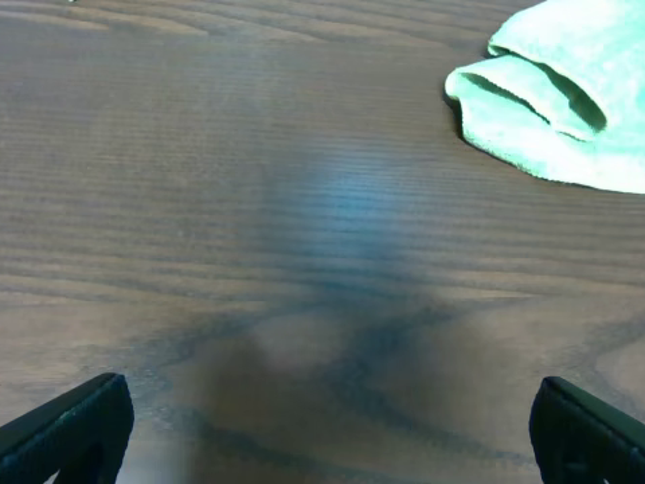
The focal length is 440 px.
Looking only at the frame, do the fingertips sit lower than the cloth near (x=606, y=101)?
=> Yes.
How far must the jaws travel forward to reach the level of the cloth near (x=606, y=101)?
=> The cloth near (x=606, y=101) is 19.2 centimetres ahead.
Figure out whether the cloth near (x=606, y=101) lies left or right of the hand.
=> Hmm, right.
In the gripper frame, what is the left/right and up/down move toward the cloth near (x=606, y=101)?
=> You'd move 16.3 centimetres to the right and 3.5 centimetres up.
